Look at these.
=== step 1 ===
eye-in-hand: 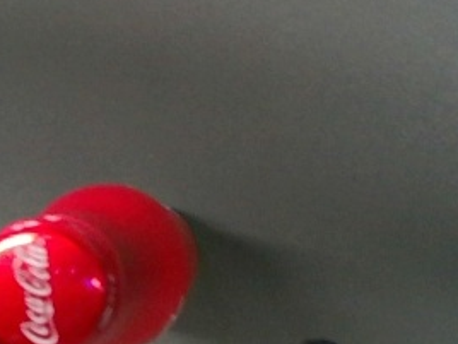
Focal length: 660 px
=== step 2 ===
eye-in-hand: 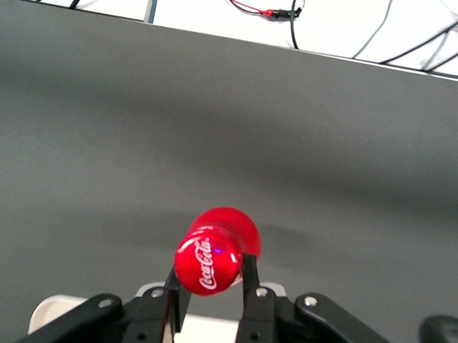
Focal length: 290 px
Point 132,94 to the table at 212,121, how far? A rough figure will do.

124 millimetres

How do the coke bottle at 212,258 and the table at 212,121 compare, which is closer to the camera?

the coke bottle

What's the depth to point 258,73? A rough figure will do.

417 millimetres

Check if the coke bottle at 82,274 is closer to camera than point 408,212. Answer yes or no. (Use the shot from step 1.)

yes

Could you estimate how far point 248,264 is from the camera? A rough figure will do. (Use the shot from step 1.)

310 millimetres

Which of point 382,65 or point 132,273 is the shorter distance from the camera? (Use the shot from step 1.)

point 132,273

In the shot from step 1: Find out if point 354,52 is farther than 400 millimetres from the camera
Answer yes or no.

no

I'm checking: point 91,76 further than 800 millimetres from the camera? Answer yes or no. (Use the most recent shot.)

no

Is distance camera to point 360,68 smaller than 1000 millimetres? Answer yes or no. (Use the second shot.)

yes

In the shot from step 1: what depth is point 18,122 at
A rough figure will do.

310 millimetres

